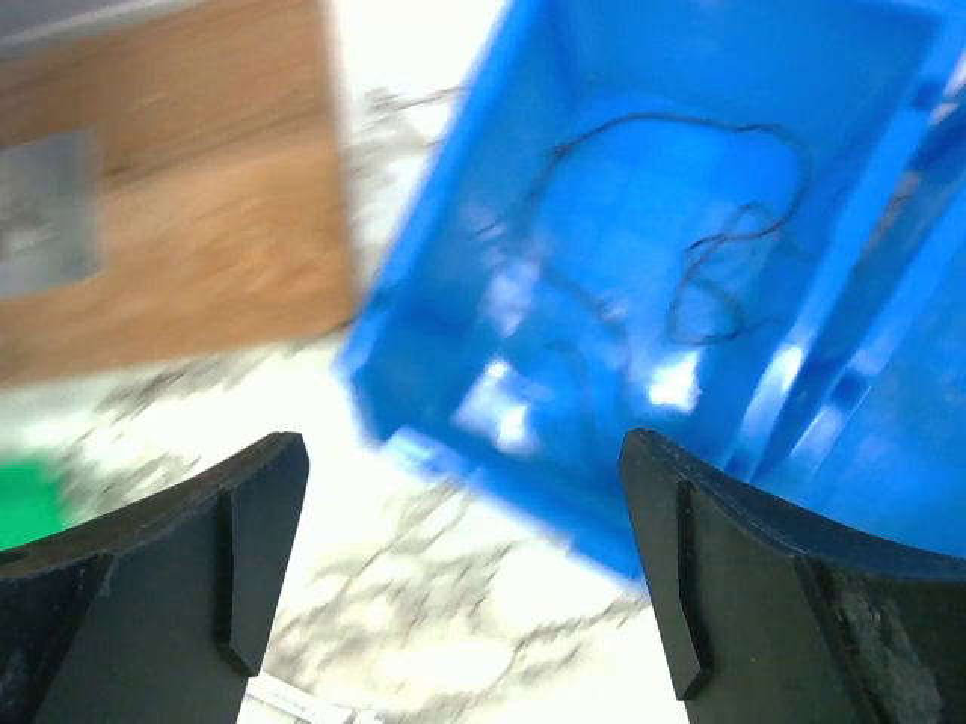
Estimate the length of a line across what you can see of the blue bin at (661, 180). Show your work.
Physical size ≈ 14.6 cm
Opposite edges: (455, 126), (827, 312)
Size in pixels = √((827 − 455)² + (312 − 126)²) = 416 px
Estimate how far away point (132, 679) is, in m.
0.08
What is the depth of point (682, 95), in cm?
29.6
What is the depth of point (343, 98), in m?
0.35
